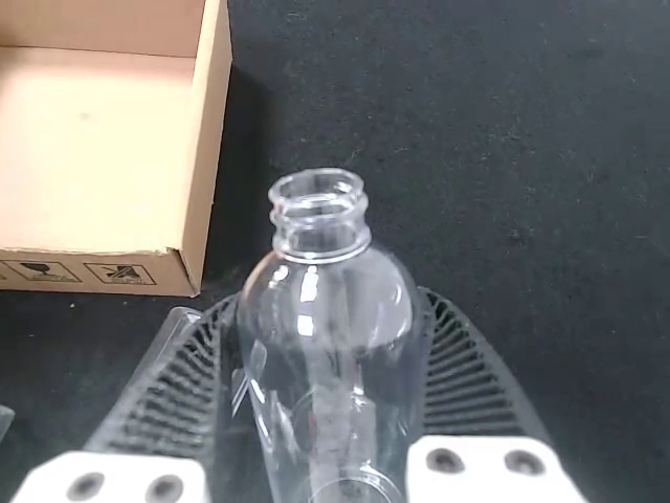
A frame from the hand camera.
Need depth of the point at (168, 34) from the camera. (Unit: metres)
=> 0.291 m.
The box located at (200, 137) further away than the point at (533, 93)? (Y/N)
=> N.
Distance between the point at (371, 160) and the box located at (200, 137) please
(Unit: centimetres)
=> 10.1 cm.
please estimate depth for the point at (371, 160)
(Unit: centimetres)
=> 27.3 cm.
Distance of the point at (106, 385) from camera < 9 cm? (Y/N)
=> N.
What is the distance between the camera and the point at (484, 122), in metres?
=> 0.290 m.
